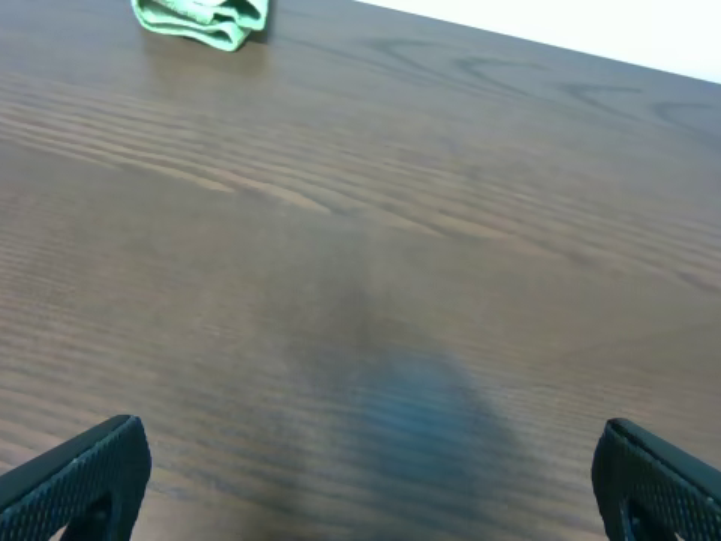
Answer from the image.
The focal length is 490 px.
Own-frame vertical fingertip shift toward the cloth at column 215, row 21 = up
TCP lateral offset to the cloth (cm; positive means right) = -13.1
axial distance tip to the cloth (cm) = 40.1
